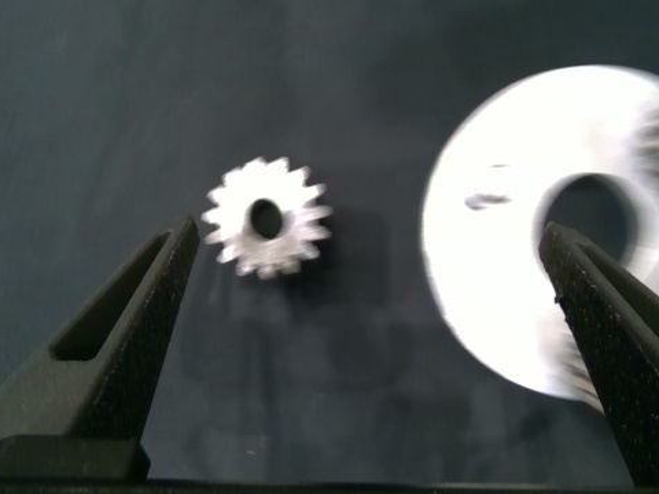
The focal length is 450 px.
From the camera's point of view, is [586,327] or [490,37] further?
[490,37]

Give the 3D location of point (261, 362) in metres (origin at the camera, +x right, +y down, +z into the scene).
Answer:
(-0.028, 0.048, 0.184)

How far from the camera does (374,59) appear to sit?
182mm

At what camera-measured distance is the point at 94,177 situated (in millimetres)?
177

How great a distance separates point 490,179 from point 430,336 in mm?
69

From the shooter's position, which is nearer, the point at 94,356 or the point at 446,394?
the point at 94,356

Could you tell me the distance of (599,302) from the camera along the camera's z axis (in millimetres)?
95

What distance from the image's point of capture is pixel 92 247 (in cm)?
17.8

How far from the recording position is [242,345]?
0.602 ft

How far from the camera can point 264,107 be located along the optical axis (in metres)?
0.180

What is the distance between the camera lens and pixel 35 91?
175 millimetres

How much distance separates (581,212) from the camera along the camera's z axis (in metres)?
0.187

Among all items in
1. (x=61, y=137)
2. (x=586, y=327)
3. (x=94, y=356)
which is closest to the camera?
(x=94, y=356)

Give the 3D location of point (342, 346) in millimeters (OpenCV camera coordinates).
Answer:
(6, 41, 186)

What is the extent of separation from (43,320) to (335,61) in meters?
0.158

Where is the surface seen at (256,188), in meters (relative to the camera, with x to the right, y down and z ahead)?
(-0.026, -0.021, 0.159)

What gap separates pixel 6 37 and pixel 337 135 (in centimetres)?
13.5

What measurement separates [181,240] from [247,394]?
0.096m

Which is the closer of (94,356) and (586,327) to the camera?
(94,356)

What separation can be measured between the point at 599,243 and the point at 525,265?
3.8cm

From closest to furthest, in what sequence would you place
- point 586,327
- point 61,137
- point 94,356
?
1. point 94,356
2. point 586,327
3. point 61,137

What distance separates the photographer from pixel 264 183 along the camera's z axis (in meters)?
0.159

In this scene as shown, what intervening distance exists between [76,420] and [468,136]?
161 mm
